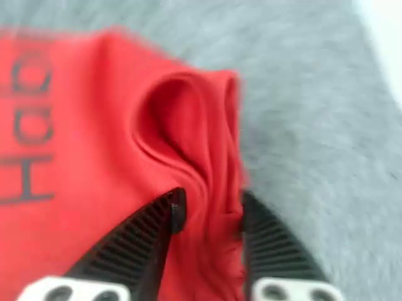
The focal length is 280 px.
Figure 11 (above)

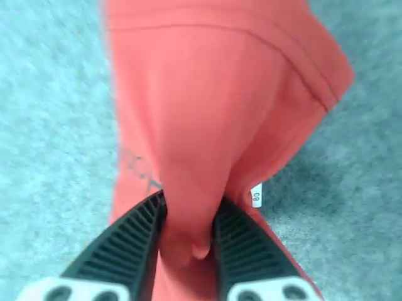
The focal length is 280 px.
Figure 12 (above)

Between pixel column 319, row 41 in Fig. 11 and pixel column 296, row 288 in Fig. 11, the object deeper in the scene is pixel column 319, row 41 in Fig. 11.
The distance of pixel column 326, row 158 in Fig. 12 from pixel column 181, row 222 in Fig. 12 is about 9.0cm.
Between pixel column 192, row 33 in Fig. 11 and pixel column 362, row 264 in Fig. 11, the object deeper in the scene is pixel column 362, row 264 in Fig. 11.
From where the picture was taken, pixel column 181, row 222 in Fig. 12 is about 12.1cm away.
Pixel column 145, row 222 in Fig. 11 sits 10.7cm from the camera.
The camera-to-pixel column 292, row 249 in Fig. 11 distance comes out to 9.4cm.
